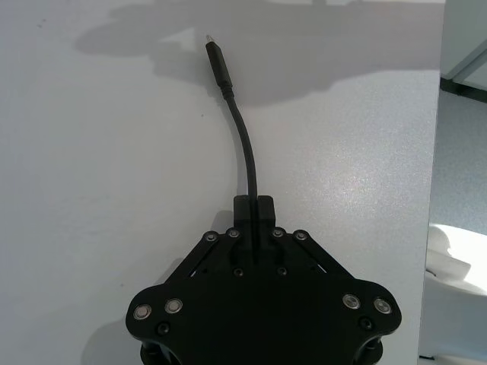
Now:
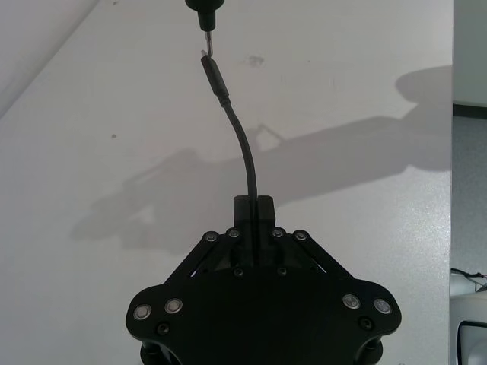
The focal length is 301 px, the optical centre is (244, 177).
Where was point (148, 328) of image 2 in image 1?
on the gripper
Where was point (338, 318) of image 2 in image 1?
on the gripper
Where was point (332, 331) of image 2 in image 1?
on the gripper
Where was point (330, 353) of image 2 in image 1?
on the gripper
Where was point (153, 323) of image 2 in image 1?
on the gripper
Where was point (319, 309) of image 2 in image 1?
on the gripper
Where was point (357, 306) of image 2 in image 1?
on the gripper
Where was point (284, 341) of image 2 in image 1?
on the gripper
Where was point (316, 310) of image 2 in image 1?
on the gripper
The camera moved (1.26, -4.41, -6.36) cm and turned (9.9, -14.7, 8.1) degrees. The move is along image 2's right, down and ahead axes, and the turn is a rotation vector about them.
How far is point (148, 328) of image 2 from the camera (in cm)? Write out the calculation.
Match in image 1: it moves with the camera, so can't triangulate
Depth by eye: about 9.6 cm
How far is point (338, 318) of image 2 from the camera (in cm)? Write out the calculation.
Match in image 1: it moves with the camera, so can't triangulate
Depth by eye: about 9.8 cm
